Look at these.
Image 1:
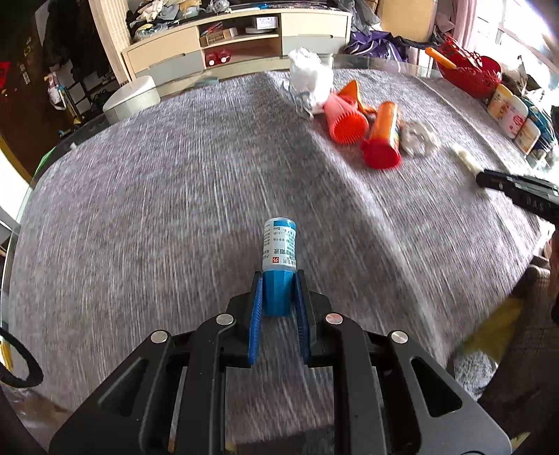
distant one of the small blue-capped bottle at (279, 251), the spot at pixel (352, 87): The spot at pixel (352, 87).
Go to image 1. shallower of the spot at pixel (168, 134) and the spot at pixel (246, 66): The spot at pixel (168, 134).
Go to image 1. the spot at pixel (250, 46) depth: 111.7 cm.
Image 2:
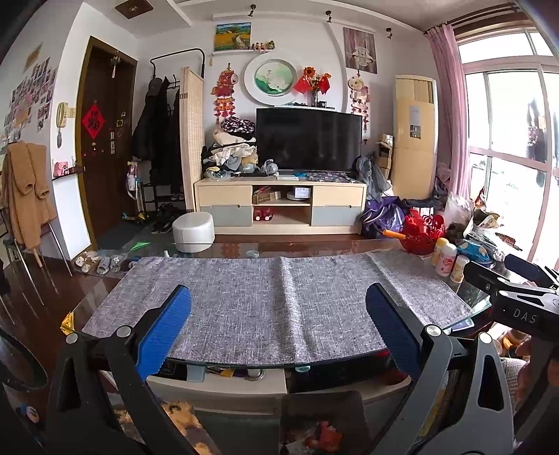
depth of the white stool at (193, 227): 135.8 cm.
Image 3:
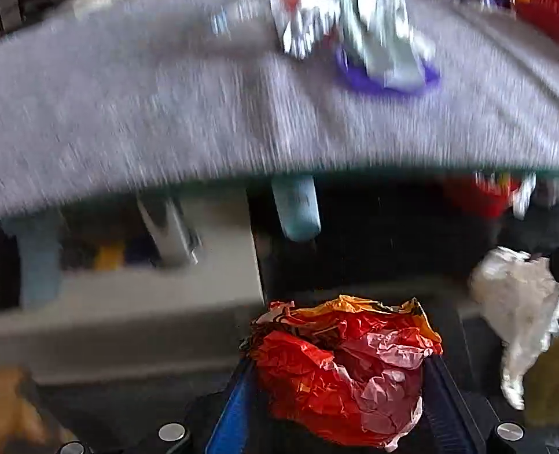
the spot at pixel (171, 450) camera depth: 6.7 cm.
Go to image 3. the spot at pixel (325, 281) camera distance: 33.1 cm.
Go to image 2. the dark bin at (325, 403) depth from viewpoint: 35.7 cm.
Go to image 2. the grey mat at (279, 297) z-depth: 51.0 cm.
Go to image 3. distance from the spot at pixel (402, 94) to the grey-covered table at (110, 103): 19.9 cm.
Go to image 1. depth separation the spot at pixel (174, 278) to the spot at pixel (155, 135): 8.4 cm.
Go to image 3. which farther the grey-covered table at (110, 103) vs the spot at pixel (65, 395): The spot at pixel (65, 395).
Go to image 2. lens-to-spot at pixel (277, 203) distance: 183.7 cm.
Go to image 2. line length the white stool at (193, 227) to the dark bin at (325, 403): 126.9 cm.
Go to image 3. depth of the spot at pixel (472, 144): 19.6 cm.
